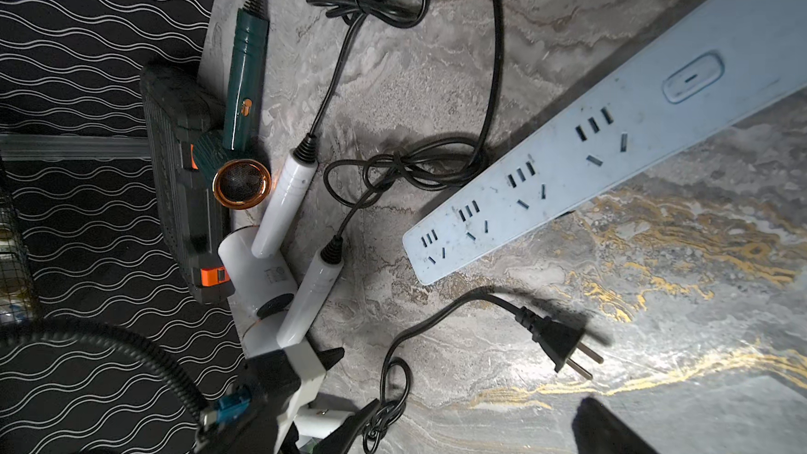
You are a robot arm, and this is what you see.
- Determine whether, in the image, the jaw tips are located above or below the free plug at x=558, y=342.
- The jaw tips appear below the free plug at x=558, y=342 in the image.
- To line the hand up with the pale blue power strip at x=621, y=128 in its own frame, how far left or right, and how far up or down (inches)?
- To line the gripper up with the pale blue power strip at x=621, y=128 in its own frame, it should move 3.4 in right and 2.7 in up.
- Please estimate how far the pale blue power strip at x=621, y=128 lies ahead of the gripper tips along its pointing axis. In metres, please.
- Ignoring sideways offset, the pale blue power strip at x=621, y=128 is ahead of the fingertips along the tool axis by 0.086 m.
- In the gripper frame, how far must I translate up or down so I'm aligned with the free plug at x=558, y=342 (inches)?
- The gripper's vertical error to the free plug at x=558, y=342, expressed in its own frame, is 2.1 in down.
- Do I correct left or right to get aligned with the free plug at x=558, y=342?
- In this image, the free plug at x=558, y=342 sits on the gripper's right.
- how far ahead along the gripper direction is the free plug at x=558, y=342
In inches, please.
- Depth-wise, along the approach, the free plug at x=558, y=342 lies in front of the fingers by 3.5 in.
